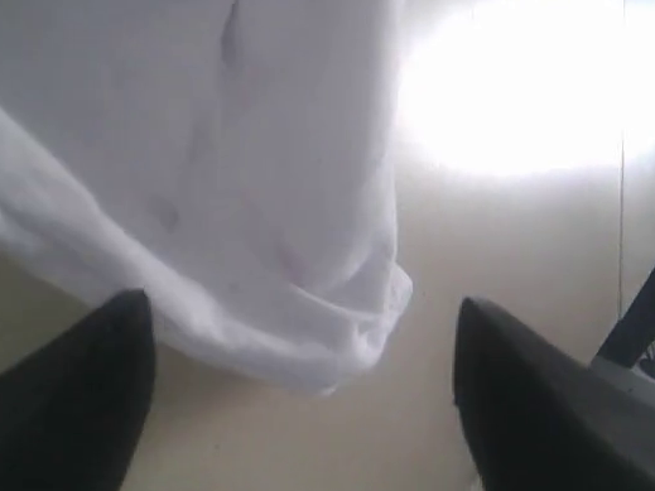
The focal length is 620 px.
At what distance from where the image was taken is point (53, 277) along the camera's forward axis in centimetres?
15.9

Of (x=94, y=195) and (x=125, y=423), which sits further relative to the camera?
(x=94, y=195)

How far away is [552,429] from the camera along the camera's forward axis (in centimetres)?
8.2

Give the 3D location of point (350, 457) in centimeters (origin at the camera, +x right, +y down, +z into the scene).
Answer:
(1.0, 9.1, 27.8)

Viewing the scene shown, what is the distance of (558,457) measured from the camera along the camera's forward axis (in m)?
0.081

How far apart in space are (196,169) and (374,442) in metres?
0.166

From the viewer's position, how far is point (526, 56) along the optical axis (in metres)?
0.408

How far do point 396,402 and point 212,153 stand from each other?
0.555 feet

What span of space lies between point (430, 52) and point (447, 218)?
88 mm

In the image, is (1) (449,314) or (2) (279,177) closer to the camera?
(2) (279,177)

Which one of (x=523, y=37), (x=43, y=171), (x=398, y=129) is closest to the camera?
(x=43, y=171)

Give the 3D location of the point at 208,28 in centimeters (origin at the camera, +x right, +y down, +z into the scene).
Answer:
(-3.6, -6.5, 18.4)

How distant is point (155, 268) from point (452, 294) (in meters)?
0.207

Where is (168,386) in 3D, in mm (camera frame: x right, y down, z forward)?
(-49, 43, 196)

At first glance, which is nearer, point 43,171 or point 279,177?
point 43,171

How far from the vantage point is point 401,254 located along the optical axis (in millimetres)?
300

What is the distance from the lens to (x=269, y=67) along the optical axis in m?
0.204

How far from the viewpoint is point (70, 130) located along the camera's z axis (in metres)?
0.154

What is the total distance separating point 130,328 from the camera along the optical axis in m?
0.101

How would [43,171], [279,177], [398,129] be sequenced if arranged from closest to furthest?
[43,171] → [279,177] → [398,129]

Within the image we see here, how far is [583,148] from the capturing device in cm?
52.0

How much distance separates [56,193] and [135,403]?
0.074 meters

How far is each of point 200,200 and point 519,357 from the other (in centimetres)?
12.3
